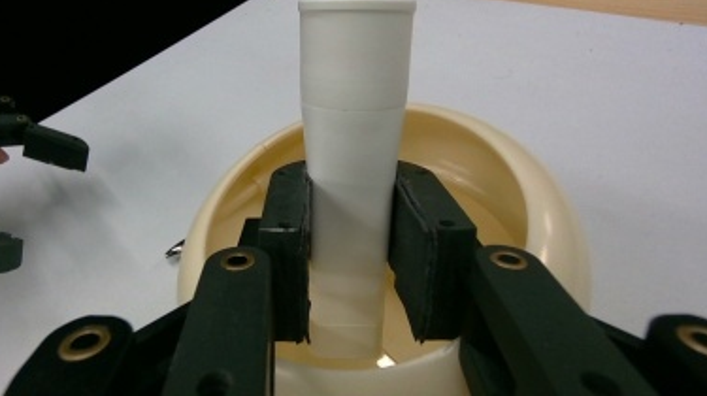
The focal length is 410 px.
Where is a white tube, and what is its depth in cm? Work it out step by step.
Pixel: (353, 123)
Edges: (346, 357), (357, 0)
Span in pixels = √((357 − 346)² + (357 − 0)²) = 357 px
Real span ≈ 7.7 cm
Distance from the camera = focal length × real span ÷ span in pixels = 410 × 7.7 ÷ 357 = 8.8 cm
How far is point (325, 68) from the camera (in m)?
0.08
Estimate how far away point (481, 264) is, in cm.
6.8
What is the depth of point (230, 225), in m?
0.11
